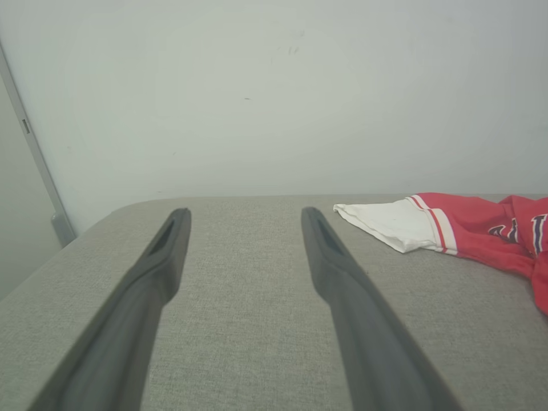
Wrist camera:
pixel (389, 260) range from camera: 32.7 centimeters.
proximity winner pixel (3, 359) vs pixel (486, 100): Pixel (3, 359).
pixel (111, 145) distance to camera: 70.9 centimeters.
distance from camera to pixel (443, 120): 61.9 centimeters.
measured depth of pixel (383, 164): 67.5 centimeters.
estimated depth of pixel (380, 160): 67.0 centimeters.
